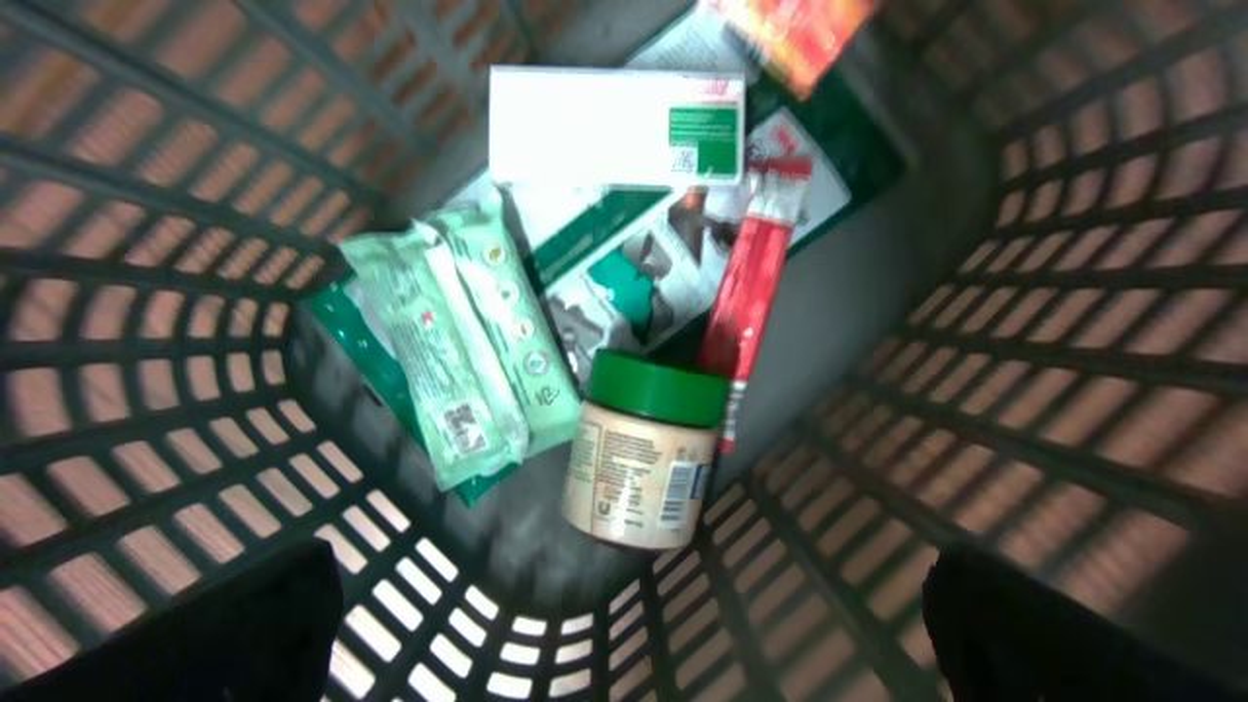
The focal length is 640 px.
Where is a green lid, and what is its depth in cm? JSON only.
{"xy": [665, 392], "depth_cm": 27.7}
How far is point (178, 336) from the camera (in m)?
0.26
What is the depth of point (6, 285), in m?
0.19
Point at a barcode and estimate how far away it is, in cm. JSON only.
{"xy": [683, 476], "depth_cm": 28.3}
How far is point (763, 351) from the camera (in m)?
0.34
